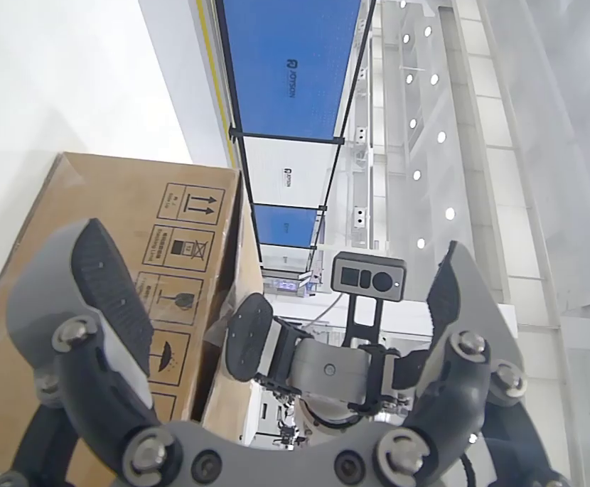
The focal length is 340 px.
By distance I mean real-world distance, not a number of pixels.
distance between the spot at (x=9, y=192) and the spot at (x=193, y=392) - 202 mm
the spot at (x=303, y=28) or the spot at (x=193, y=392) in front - the spot at (x=193, y=392)
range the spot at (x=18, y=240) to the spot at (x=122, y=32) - 253 mm
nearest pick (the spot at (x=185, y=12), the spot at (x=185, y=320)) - the spot at (x=185, y=320)
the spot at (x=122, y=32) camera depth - 349 mm
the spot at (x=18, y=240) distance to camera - 251 mm
